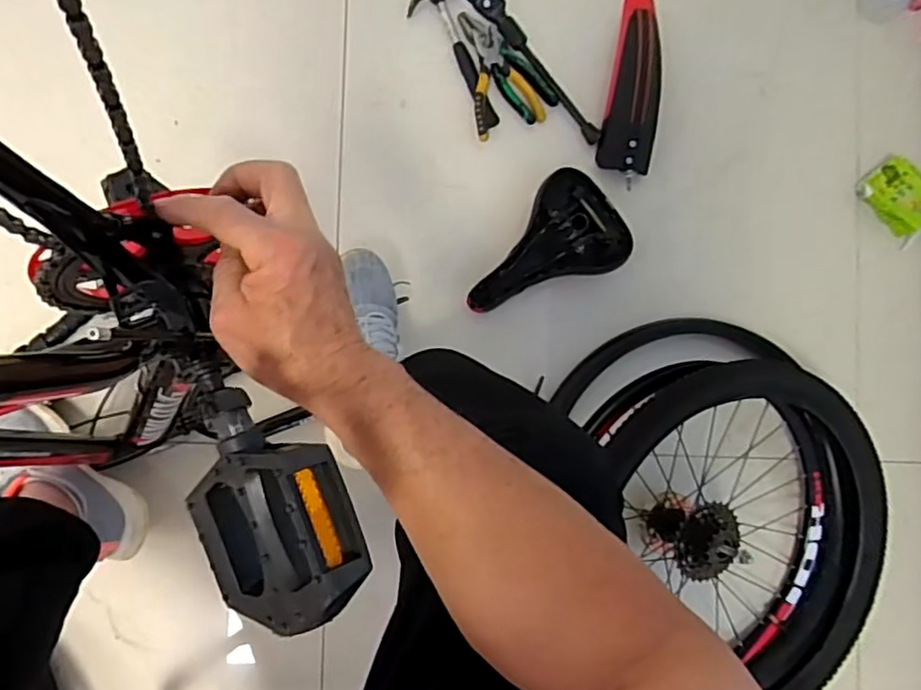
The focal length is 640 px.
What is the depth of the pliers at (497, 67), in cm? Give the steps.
Edge pixels: (459, 12), (541, 122)
Actual span across the view ≈ 20.0 cm
Span in pixels = √((541 − 459)² + (122 − 12)²) = 137 px
Depth = focal length × actual span / span in pixels = 640 × 20.0 / 137 = 93.4 cm
